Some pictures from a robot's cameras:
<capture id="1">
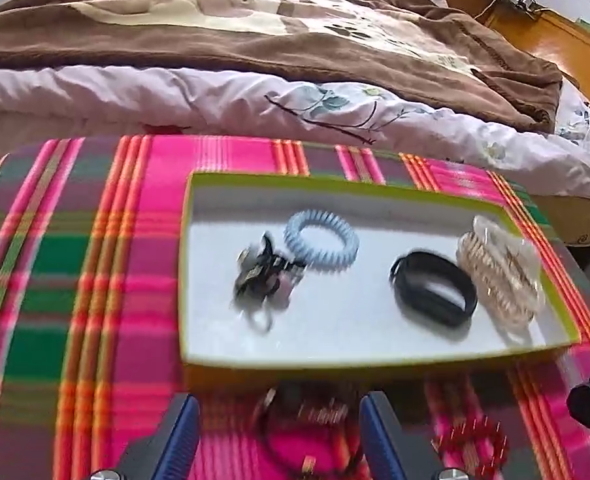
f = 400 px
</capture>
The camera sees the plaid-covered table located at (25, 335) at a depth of nineteen centimetres.
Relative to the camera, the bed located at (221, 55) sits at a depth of sixty-four centimetres.
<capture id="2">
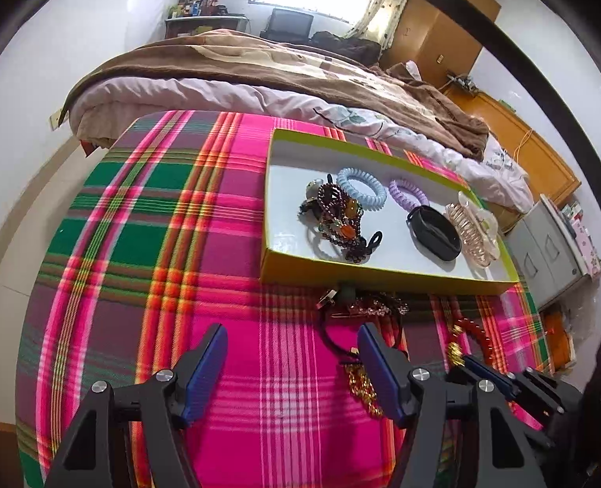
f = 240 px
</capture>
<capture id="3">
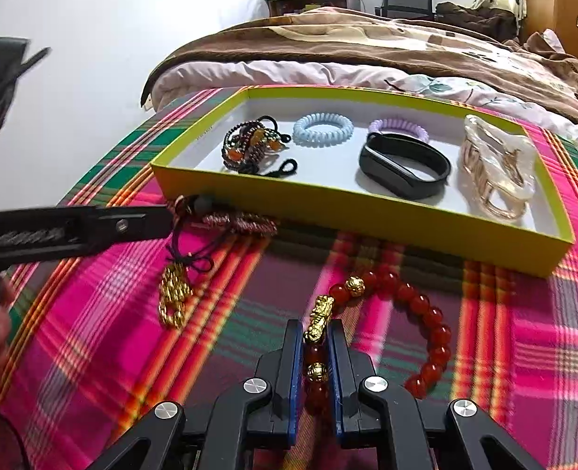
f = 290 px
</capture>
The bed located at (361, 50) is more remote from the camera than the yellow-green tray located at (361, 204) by fifty-three centimetres.
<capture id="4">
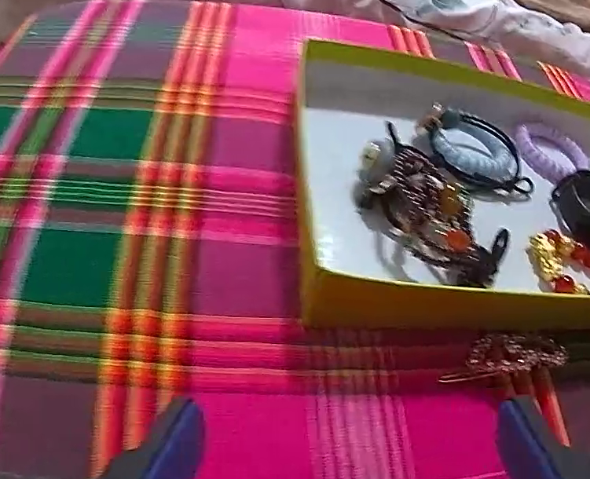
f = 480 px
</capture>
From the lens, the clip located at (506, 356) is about seventeen centimetres away.
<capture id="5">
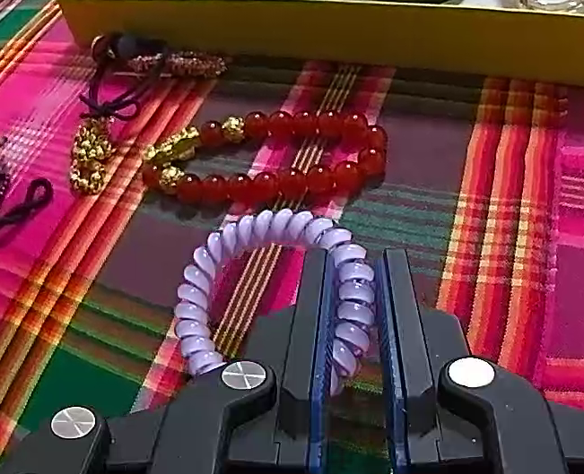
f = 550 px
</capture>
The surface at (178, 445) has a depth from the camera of seven centimetres.
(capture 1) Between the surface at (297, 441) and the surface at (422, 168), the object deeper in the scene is the surface at (422, 168).
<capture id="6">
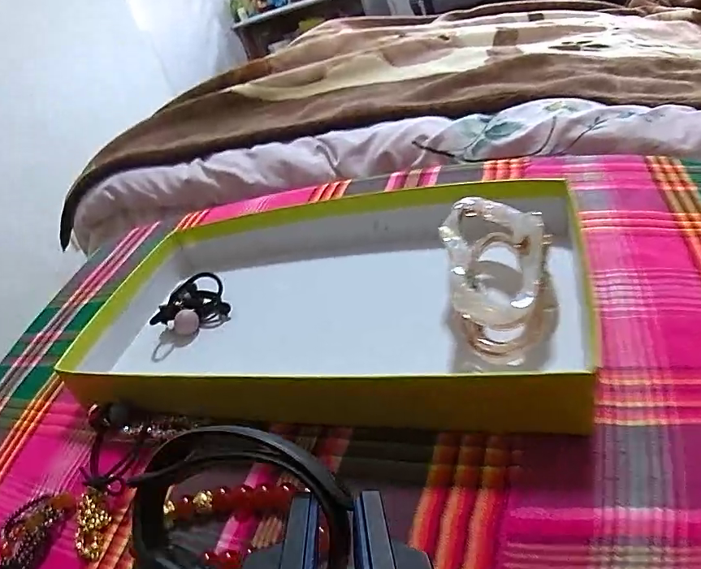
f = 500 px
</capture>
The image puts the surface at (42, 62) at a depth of one hundred thirty-eight centimetres.
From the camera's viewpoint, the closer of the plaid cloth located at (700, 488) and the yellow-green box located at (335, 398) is the plaid cloth.
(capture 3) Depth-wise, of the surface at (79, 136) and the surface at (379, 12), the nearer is the surface at (79, 136).
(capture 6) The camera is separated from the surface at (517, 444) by seventeen centimetres.
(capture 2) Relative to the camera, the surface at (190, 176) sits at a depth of nineteen centimetres.
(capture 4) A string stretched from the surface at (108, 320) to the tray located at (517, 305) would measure fifteen centimetres.
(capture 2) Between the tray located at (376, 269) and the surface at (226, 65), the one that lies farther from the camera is the surface at (226, 65).
